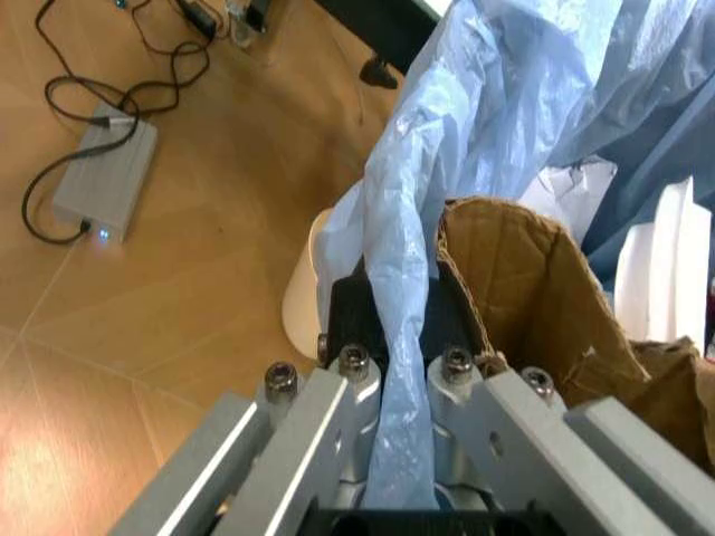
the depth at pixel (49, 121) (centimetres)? 85.6 centimetres
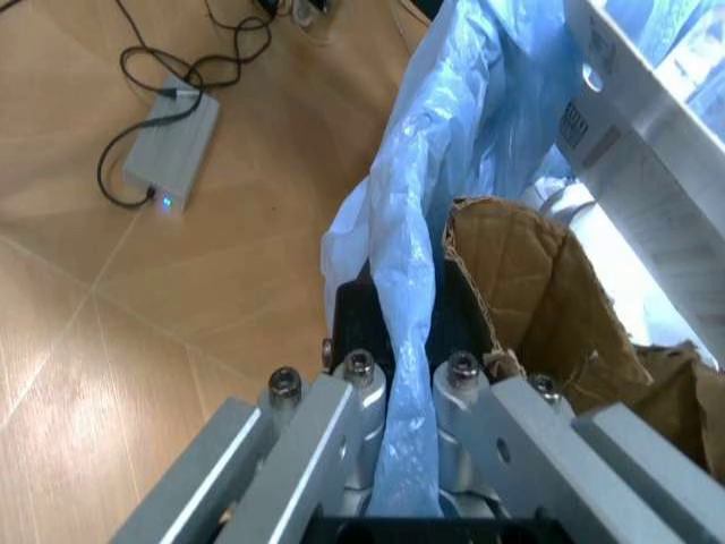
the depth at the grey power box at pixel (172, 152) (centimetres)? 87.9 centimetres
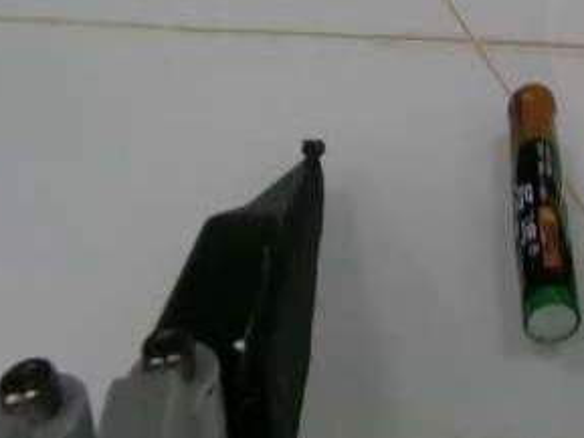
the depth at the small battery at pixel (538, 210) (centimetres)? 11.4 centimetres
